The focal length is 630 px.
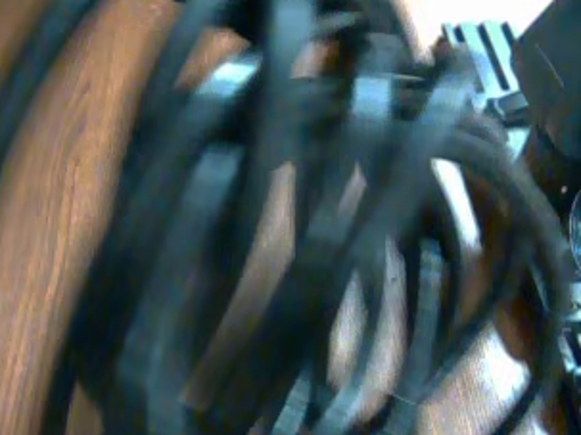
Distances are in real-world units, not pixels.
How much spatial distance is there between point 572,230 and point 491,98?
0.137 metres

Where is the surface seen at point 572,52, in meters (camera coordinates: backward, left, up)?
(-0.365, -0.147, 0.087)

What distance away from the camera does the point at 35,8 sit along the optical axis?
0.636 metres

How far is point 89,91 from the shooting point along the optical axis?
56.1 cm

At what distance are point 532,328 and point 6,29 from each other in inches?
21.85

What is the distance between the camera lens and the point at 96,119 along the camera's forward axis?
1.770 feet

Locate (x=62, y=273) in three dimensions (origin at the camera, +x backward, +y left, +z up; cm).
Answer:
(-44.5, 17.1, -4.1)

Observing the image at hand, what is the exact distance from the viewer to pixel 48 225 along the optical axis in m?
0.470

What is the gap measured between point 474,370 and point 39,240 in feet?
1.063

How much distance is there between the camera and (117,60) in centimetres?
58.6

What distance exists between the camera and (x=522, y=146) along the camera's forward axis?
1.584 ft

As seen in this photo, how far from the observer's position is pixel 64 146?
52.0 centimetres

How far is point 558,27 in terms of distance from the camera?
0.372m

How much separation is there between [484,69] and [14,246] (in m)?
0.408

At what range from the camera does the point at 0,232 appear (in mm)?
465

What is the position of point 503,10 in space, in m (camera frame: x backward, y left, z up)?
(-0.629, -0.193, 0.191)

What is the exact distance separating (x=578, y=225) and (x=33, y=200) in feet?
1.303
